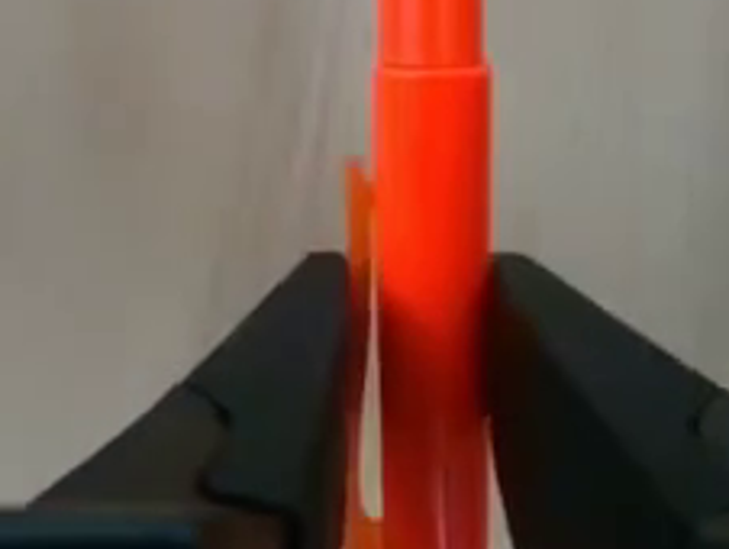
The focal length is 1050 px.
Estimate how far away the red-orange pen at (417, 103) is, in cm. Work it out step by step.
Real size ≈ 1.0 cm
Edge pixels: (375, 103), (488, 103)
Size in pixels = 488 − 375 = 113 px
Distance from the camera = focal length × real size ÷ size in pixels = 1050 × 1.0 ÷ 113 = 9.3 cm
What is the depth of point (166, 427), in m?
0.069
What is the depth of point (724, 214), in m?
0.142
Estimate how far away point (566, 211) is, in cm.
13.8
